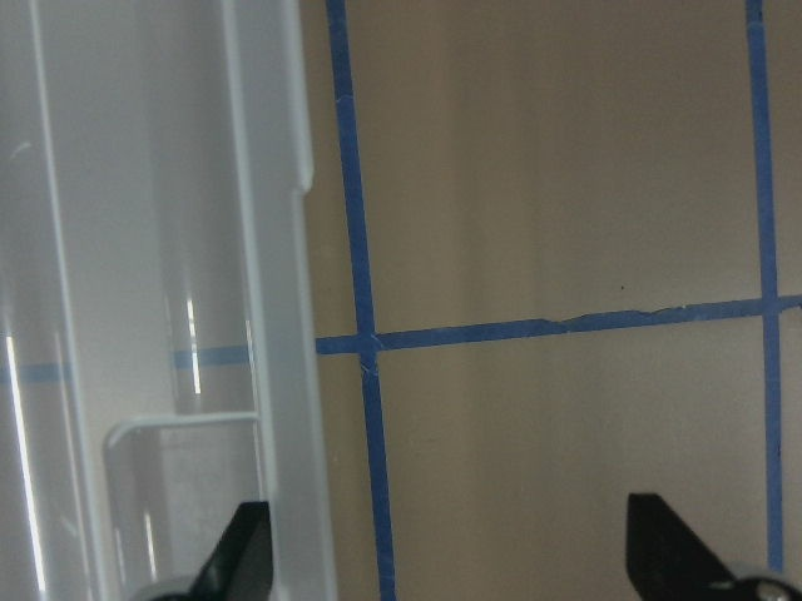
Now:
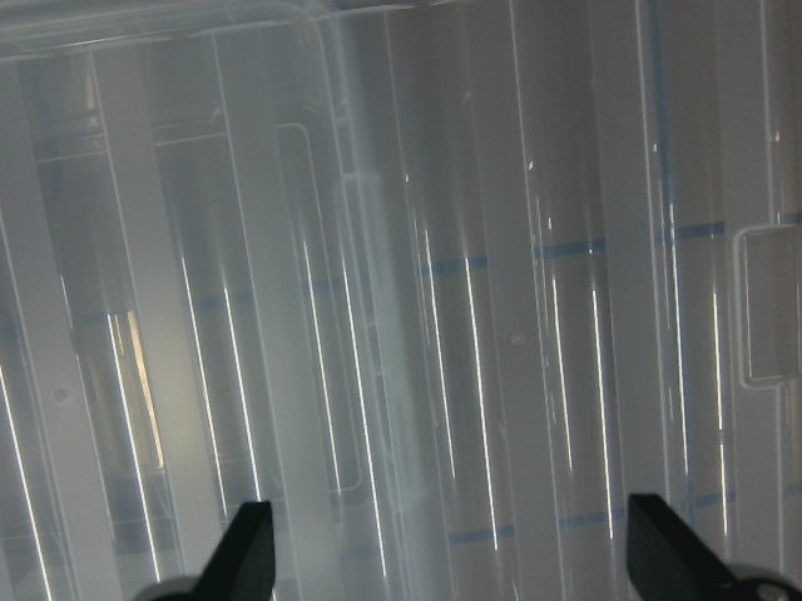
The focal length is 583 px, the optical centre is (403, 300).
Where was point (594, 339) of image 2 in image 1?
out of view
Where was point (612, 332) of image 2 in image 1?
out of view
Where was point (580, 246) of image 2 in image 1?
out of view
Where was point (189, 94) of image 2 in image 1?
out of view
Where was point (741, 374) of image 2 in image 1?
out of view
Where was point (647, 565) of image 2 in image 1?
on the gripper
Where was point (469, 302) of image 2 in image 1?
out of view
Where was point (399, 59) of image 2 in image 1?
out of view
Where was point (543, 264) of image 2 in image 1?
out of view
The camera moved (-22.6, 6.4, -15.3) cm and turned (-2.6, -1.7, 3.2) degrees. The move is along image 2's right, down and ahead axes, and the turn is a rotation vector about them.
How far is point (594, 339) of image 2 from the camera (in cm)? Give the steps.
Same point in image 1: out of view, so can't triangulate
Depth by eye ≈ 31.6 cm
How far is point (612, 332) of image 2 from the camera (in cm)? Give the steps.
Same point in image 1: out of view, so can't triangulate
Depth by eye ≈ 31.6 cm
